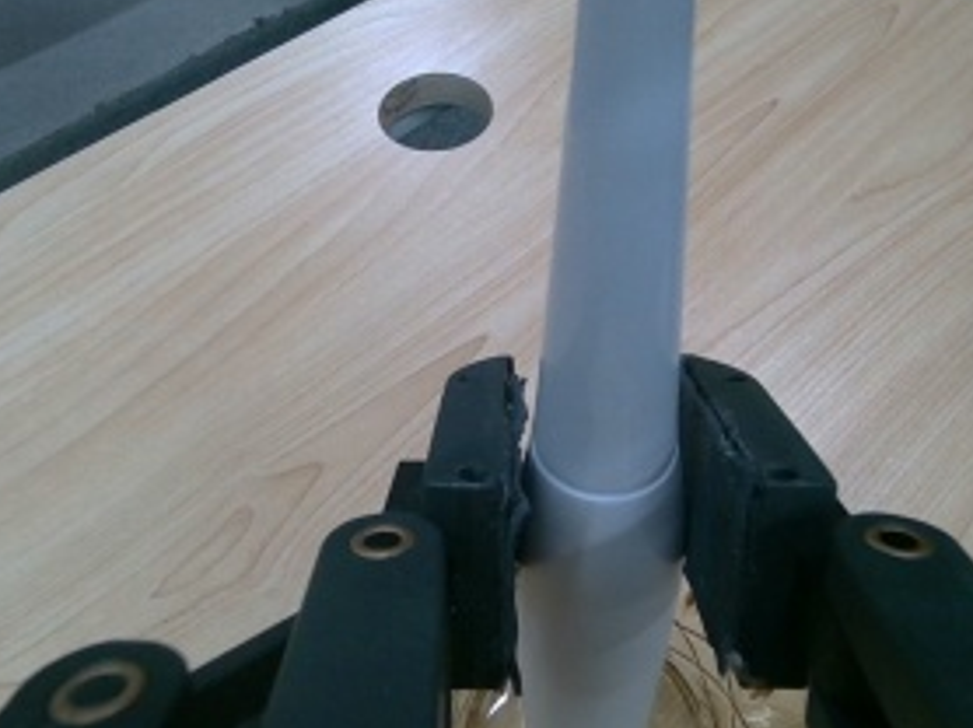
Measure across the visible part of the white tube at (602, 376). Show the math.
Physical span ≈ 1.6 cm
Opposite edges: (542, 373), (678, 381)
Span in pixels = √((678 - 542)² + (381 - 373)²) = 136 px
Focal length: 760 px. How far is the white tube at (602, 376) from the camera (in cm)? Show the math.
Distance = focal length · physical span / span in pixels = 760 · 1.6 / 136 = 8.9 cm
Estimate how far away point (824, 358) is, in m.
0.26
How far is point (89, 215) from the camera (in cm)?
30.1
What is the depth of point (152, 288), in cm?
28.2
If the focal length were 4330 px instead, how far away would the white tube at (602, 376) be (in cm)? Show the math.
Distance = focal length · physical span / span in pixels = 4330 · 1.6 / 136 = 50.9 cm
